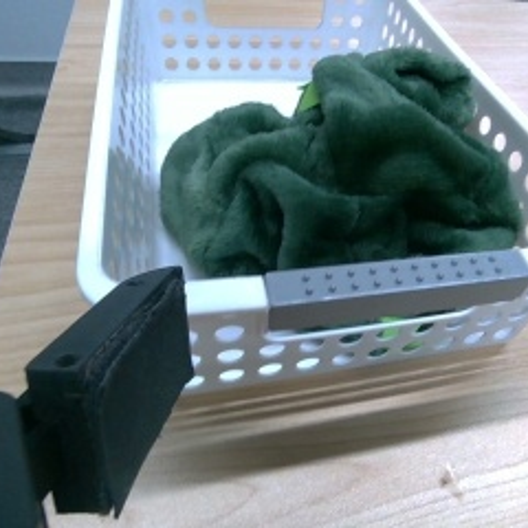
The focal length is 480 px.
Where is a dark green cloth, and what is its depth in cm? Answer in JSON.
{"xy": [353, 181], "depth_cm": 18.4}
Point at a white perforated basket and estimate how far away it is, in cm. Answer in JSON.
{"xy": [183, 67], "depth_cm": 32.2}
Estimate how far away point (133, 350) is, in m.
0.072
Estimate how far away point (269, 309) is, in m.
0.124
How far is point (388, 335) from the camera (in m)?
0.179
